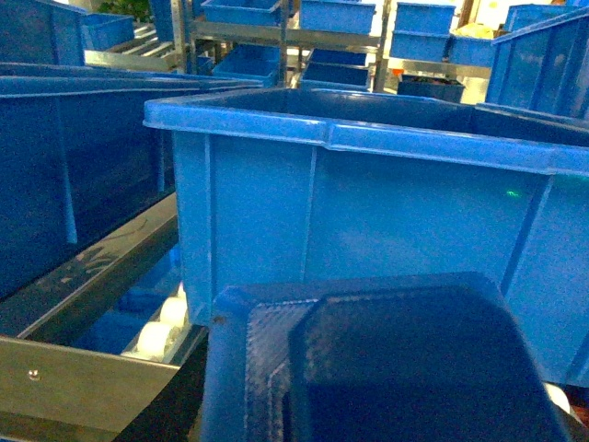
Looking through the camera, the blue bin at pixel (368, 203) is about 0.226m away.
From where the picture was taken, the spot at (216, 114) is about 0.212m away.
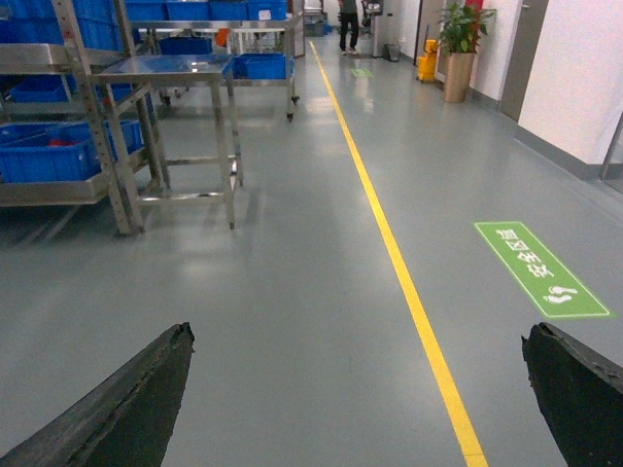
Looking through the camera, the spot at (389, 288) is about 1.739m away.
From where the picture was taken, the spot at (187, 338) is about 0.097m away.
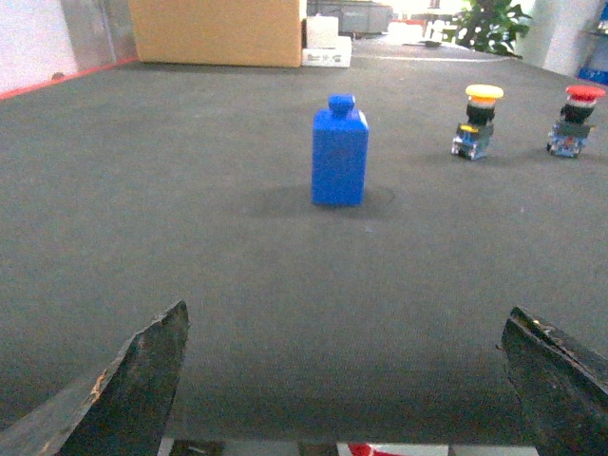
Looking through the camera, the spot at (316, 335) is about 0.224m away.
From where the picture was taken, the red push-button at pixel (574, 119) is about 0.456m away.
